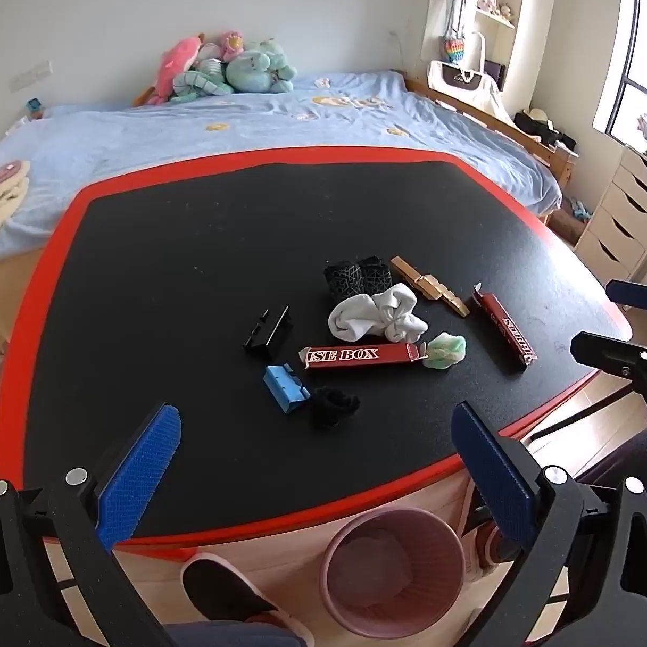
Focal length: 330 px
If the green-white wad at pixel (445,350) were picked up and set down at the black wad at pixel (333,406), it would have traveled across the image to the left.
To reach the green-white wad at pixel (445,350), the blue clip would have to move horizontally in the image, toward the right.
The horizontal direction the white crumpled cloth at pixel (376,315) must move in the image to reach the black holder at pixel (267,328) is left.
